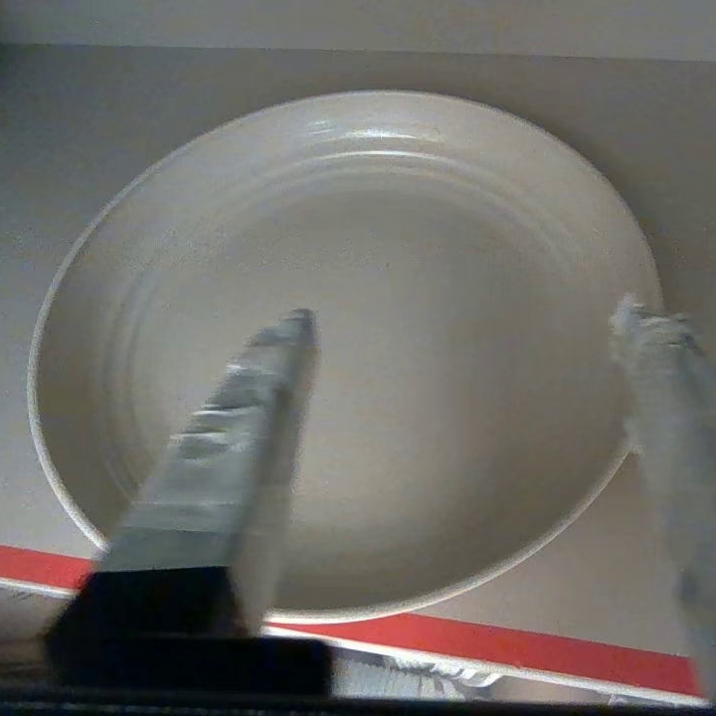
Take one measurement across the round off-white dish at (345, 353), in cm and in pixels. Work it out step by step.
True size ≈ 19.3 cm
Edges: (53, 285), (621, 418)
Apparent size = √((621 − 53)² + (418 − 285)²) = 583 px
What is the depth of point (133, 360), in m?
0.227
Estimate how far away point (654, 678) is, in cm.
16.9
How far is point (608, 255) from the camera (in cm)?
22.4
